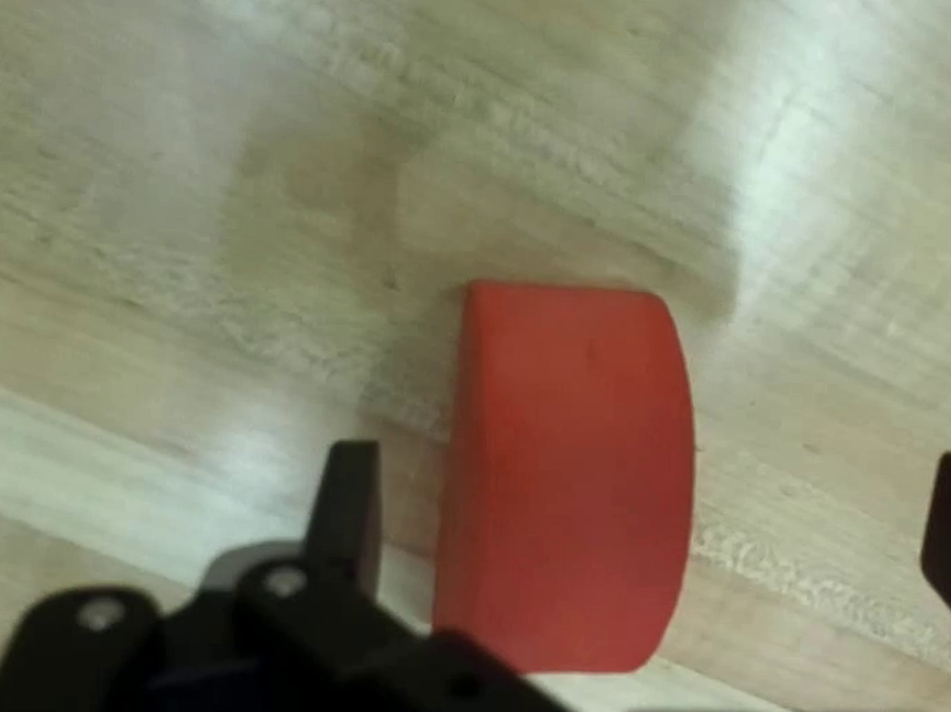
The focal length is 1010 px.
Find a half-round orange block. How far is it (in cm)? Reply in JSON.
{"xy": [567, 486], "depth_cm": 15.4}
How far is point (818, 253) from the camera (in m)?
0.190
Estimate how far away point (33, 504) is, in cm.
19.6
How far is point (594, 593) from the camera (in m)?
0.158
